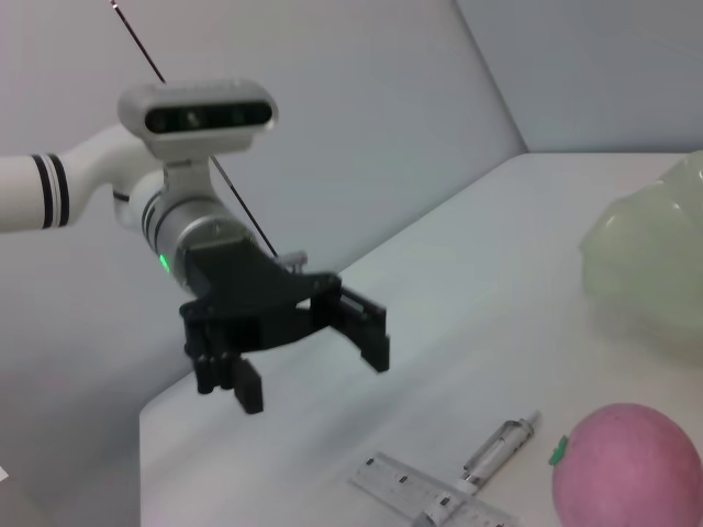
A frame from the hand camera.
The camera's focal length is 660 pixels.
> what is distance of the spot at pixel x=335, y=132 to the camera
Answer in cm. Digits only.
82.5
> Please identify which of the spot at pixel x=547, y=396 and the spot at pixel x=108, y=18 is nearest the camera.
spot at pixel x=547, y=396
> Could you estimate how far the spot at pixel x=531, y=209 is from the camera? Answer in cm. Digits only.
71.0
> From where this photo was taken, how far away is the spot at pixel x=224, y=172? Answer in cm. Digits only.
79.4
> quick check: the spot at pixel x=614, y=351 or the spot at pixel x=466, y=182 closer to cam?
spot at pixel x=614, y=351
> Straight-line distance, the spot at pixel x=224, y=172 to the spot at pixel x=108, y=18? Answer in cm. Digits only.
20.3
